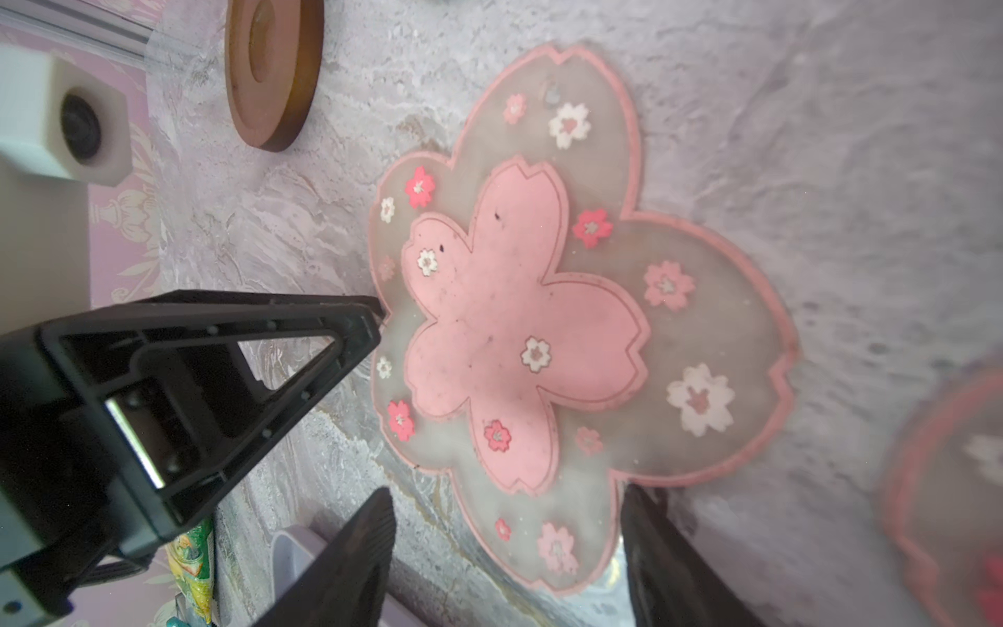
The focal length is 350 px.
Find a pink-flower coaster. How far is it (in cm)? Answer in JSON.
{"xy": [521, 335], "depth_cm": 11.2}
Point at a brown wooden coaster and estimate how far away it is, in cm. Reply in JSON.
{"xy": [272, 71], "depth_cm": 19.8}
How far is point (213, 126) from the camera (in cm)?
28.9
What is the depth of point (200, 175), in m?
0.320
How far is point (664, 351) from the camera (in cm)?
8.6
